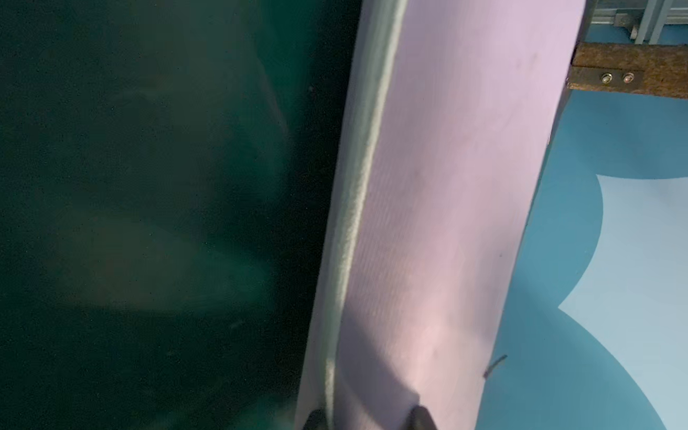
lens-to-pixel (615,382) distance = 481 mm
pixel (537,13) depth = 99 mm
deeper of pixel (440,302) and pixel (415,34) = pixel (440,302)
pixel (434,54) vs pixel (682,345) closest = pixel (434,54)
